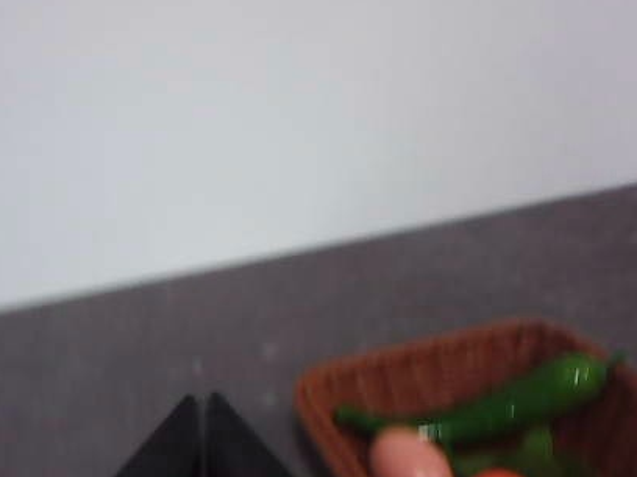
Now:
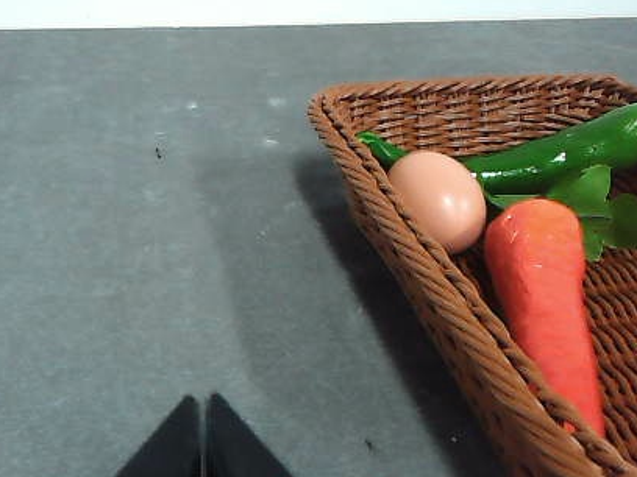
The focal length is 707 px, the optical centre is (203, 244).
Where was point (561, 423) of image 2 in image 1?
out of view
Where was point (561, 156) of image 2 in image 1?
[511, 409]
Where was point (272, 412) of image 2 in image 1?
out of view
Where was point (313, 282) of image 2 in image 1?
out of view
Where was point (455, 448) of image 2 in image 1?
out of view
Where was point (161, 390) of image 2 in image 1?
out of view
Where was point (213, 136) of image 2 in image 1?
hidden
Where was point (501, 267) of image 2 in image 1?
out of view
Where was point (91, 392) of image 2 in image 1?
out of view
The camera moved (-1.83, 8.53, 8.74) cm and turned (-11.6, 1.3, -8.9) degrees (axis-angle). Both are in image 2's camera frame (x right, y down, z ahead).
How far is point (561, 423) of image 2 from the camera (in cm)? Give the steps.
In image 1: out of view, so can't triangulate
Depth: about 19.5 cm
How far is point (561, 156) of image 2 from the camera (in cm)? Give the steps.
In image 1: (511, 409)
Lens distortion: small
Corrected for the turn = (511, 409) rotated by (11.6, -1.3, 8.9) degrees = (466, 305)
Shift in y = 305 - 156 = 149 px
Pixels from centre = 305 - 244 = 61 px
Depth = (focal length * move down - pixels from centre * move ahead) / shift = (707 * 8.53 - 61 * 8.74) / 149 = (6030.71 - 533.14) / 149 = 5497.57 / 149 = 36.9 cm
